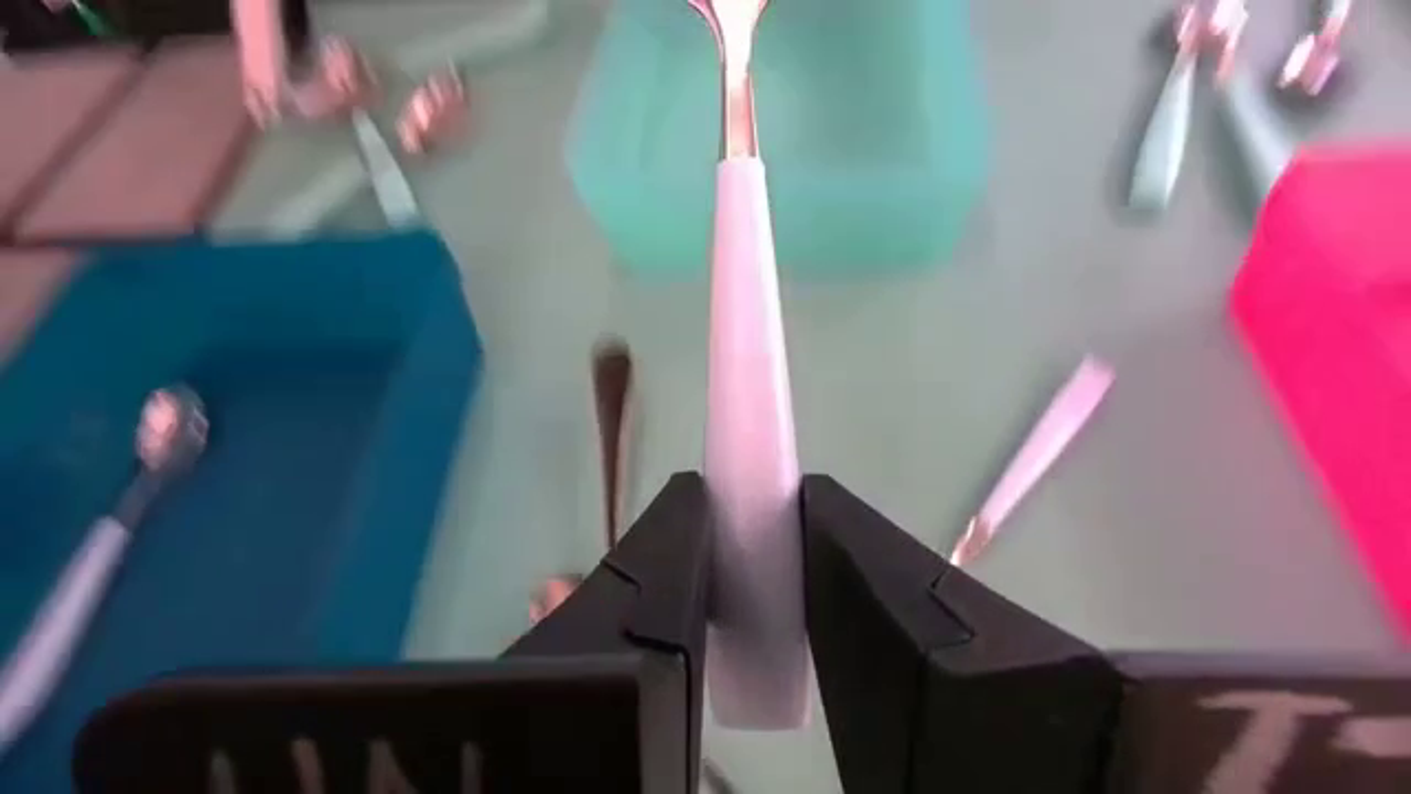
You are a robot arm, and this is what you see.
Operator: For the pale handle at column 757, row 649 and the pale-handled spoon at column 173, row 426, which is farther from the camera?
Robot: pale-handled spoon
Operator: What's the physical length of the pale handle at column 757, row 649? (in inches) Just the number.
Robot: 3.4
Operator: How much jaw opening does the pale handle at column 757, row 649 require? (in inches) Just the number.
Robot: 0.5
